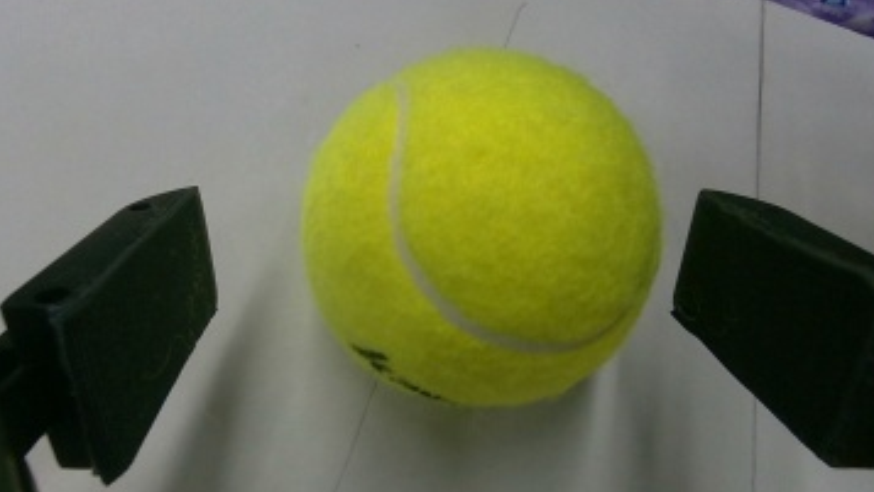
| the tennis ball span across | 57 millimetres |
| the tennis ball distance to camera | 74 millimetres |
